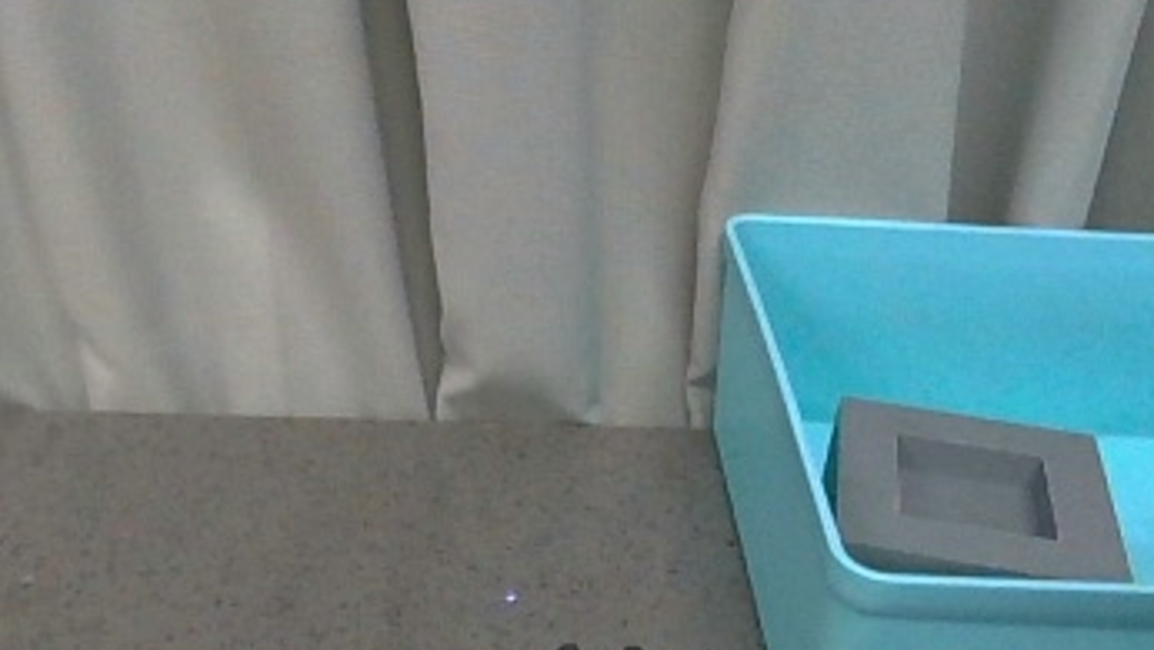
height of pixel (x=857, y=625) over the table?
Its height is 8.2 centimeters.

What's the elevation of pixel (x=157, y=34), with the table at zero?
Its height is 17.7 centimeters.

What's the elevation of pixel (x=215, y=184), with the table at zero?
Its height is 11.2 centimeters.

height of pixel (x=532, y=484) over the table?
Its height is 0.0 centimeters.

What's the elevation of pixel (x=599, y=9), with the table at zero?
Its height is 19.2 centimeters.

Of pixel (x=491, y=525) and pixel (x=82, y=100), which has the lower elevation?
It's pixel (x=491, y=525).

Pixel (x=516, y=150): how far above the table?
Its height is 14.4 centimeters.

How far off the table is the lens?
The camera is at 34.2 centimeters.

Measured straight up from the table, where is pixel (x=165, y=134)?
Its height is 13.4 centimeters.

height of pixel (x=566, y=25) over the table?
It's 19.1 centimeters up.

